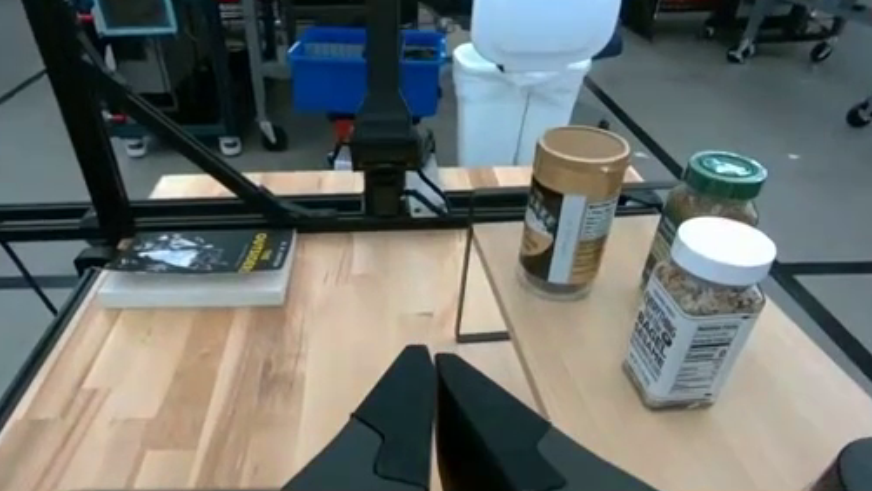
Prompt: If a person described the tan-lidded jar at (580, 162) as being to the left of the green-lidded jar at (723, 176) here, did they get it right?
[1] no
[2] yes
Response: 2

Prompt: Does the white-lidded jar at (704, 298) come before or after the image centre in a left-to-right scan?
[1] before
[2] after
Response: 2

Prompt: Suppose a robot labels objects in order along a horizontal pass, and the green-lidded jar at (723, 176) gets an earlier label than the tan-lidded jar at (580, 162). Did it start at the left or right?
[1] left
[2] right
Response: 2

